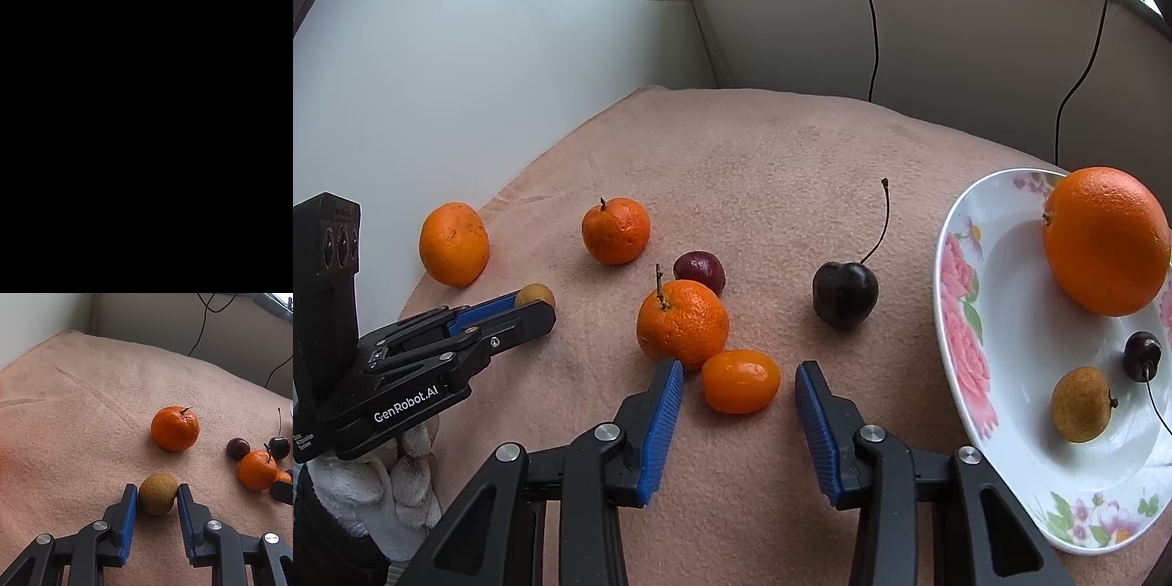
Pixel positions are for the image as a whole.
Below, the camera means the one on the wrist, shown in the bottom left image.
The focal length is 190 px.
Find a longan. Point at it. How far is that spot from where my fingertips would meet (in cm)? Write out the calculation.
Where the fingertips would meet: at (157, 490), depth ≈ 13.1 cm
Longan: at (157, 494), depth ≈ 11.0 cm
Forward = object depth − fingertip depth = 11.0 − 13.1 = -2.1 cm
Right of the fingertips ≈ 0.0 cm
Down from the fingertips ≈ -0.3 cm
Straight-line distance = √(forward² + right² + down²) = √((-2.1)² + 0.0² + (-0.3)²) = 2.1 cm
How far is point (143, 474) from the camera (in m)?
0.14
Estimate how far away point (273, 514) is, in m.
0.14
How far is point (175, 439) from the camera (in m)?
0.15
